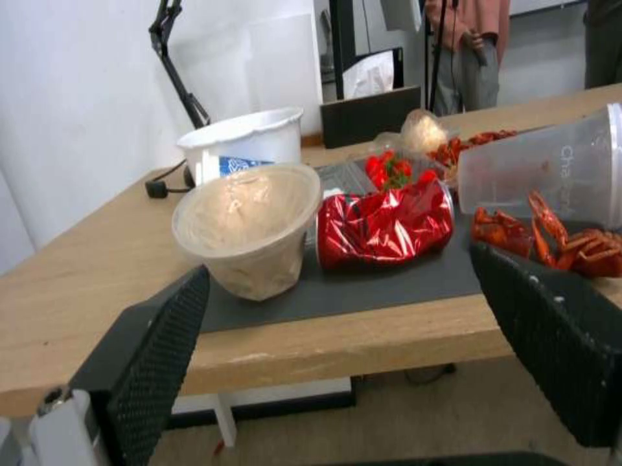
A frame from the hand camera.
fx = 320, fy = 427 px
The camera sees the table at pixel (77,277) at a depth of 16.0 inches.
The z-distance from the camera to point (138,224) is 21.0 inches.
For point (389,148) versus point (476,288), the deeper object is point (389,148).
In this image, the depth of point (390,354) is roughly 9.2 inches.
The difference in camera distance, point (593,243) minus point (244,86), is -21.9 inches.
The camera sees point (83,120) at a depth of 32.6 inches.
